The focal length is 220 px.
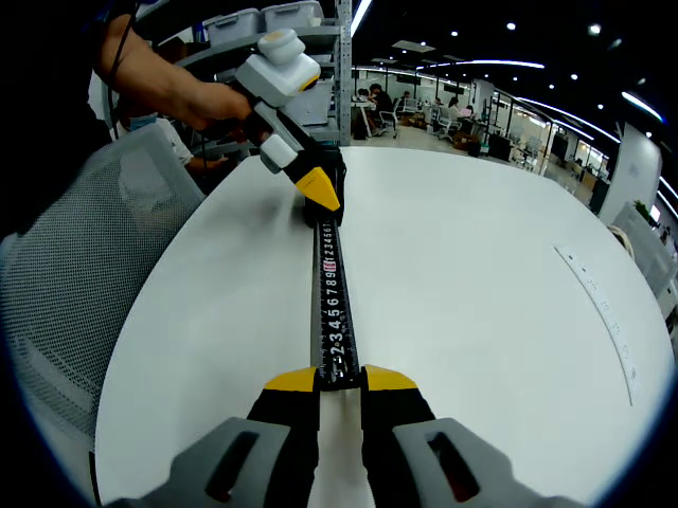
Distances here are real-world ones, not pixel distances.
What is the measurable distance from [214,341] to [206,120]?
22.6cm

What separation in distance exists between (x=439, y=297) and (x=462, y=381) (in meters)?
0.08

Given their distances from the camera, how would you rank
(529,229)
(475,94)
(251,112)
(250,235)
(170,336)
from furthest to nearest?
1. (475,94)
2. (529,229)
3. (250,235)
4. (251,112)
5. (170,336)

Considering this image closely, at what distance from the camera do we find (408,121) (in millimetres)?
4571

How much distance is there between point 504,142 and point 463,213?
4.94m

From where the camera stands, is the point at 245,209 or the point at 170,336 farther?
the point at 245,209

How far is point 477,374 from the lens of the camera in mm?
126

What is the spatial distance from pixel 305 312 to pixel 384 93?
4824 millimetres

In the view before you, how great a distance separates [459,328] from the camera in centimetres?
15.6

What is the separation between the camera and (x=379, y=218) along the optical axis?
27.2 centimetres

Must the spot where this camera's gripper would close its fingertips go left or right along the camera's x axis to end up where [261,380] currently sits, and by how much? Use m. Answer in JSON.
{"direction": "left", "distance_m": 0.059}

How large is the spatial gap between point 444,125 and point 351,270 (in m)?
5.08

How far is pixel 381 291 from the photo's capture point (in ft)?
0.61

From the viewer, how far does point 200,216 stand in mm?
291

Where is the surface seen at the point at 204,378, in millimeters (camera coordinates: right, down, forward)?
(-99, 85, 122)

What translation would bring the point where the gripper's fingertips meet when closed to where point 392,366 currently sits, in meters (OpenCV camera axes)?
(0.030, 0.010, 0.012)

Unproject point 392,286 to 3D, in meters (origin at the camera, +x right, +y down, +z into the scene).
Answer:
(0.043, 0.022, 0.191)

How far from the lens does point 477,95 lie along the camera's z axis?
3.69 meters

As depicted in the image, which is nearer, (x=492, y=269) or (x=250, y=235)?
(x=492, y=269)

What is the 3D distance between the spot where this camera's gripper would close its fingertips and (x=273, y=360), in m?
0.05

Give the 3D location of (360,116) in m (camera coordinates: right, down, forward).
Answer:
(0.322, -2.612, 3.442)

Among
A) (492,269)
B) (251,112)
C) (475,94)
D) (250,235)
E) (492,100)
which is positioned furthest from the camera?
(475,94)

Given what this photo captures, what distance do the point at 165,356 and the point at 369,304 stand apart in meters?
0.18

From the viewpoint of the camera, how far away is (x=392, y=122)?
366.7 cm

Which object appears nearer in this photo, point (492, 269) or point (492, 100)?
point (492, 269)

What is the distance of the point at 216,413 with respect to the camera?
10.5cm

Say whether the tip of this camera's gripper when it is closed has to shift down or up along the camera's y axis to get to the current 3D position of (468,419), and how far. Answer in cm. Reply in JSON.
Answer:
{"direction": "down", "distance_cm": 4.3}
